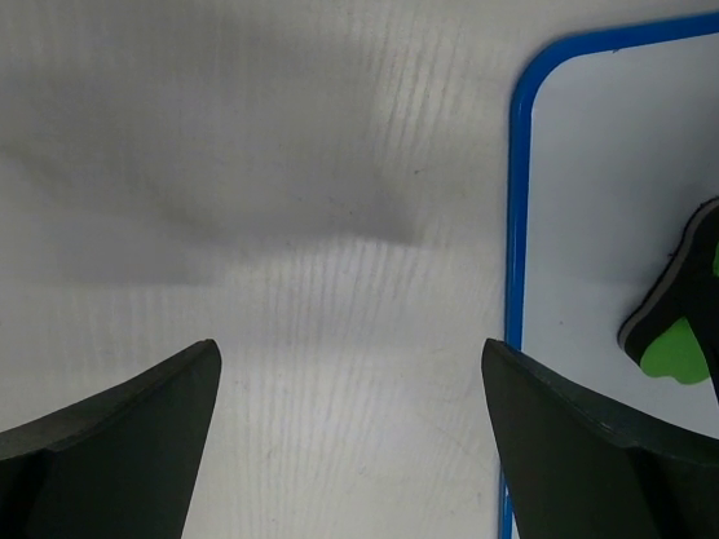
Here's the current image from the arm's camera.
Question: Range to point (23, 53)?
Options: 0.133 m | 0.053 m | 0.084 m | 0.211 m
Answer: 0.133 m

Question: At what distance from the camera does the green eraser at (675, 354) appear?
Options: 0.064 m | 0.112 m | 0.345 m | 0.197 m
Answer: 0.197 m

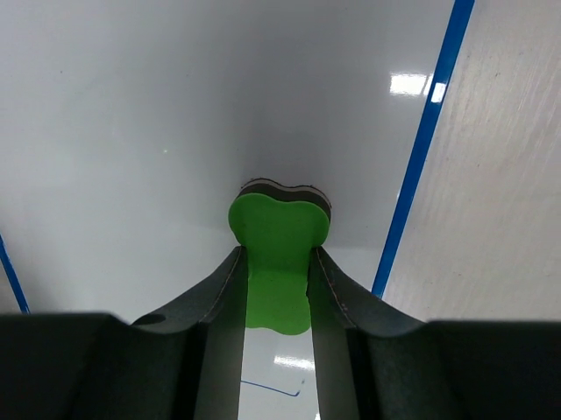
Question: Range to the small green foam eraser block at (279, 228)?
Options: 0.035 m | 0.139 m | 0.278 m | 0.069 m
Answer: 0.139 m

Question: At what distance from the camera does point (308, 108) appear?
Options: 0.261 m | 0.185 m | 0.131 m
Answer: 0.131 m

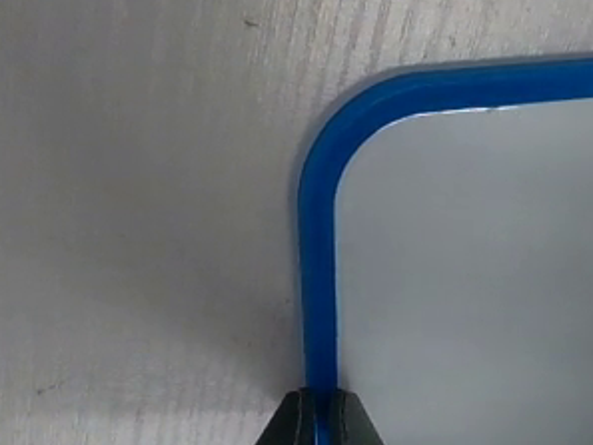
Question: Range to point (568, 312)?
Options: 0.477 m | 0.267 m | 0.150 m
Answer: 0.150 m

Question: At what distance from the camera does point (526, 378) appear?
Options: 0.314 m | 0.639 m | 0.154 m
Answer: 0.154 m

